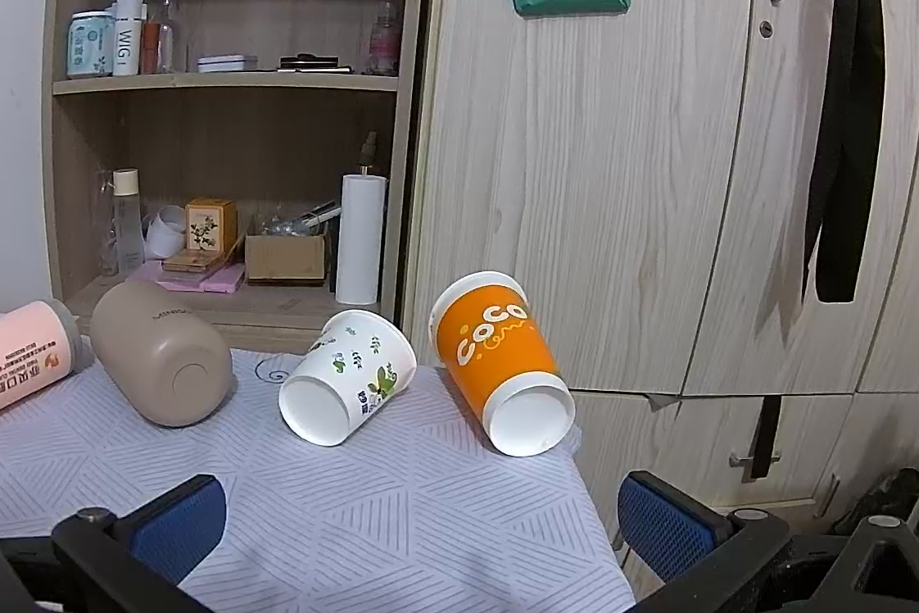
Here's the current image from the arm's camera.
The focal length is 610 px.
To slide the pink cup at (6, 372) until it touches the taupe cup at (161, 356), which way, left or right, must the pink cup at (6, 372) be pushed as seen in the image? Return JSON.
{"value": "right"}

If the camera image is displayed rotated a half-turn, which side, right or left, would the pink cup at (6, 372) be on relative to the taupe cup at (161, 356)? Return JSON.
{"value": "right"}

